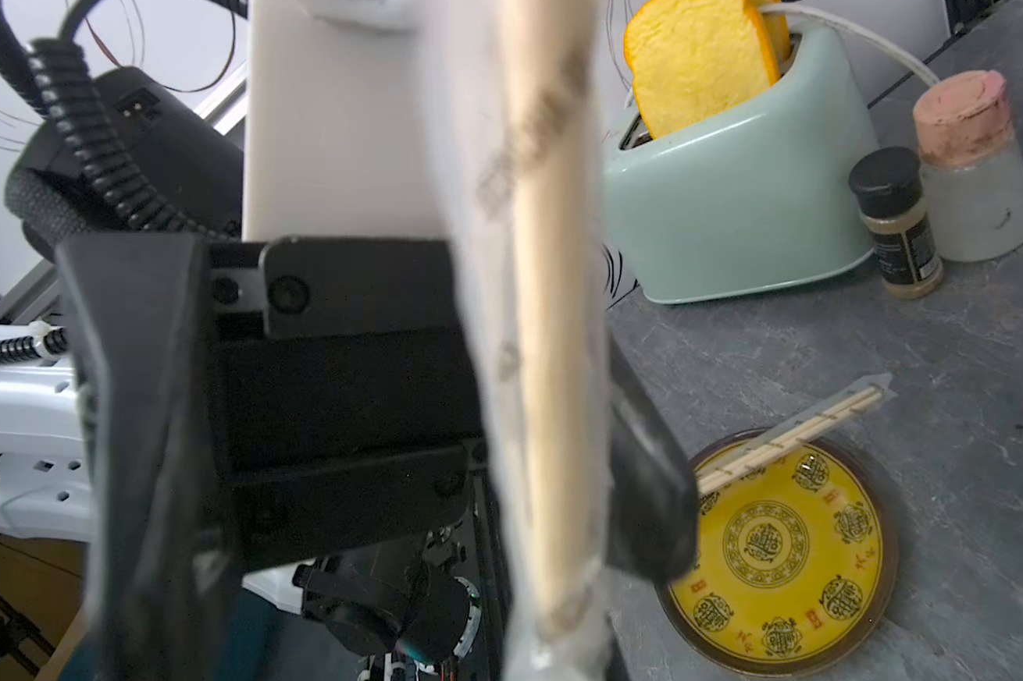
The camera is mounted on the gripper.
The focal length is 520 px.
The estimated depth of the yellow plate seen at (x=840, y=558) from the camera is 310mm.
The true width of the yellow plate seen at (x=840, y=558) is 137mm.
